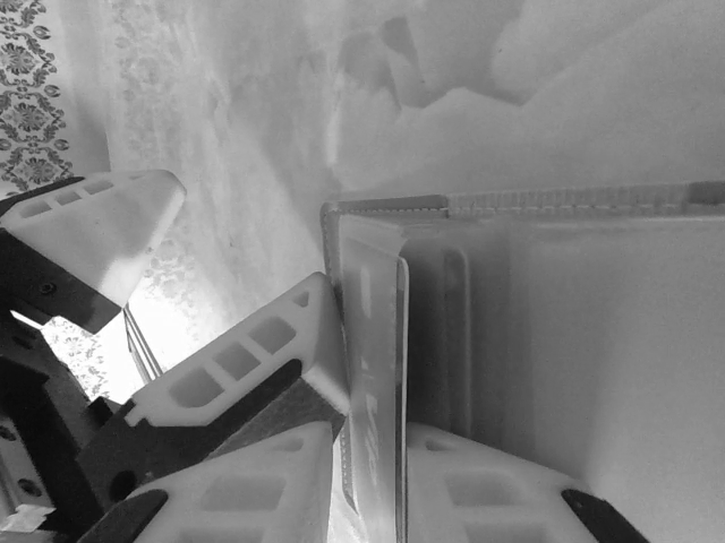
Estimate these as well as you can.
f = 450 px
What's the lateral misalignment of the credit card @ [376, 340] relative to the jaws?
Right 0.3 centimetres.

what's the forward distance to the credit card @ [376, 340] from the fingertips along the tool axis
1.8 centimetres.

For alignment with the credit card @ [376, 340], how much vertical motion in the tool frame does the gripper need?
Up 1.4 centimetres.

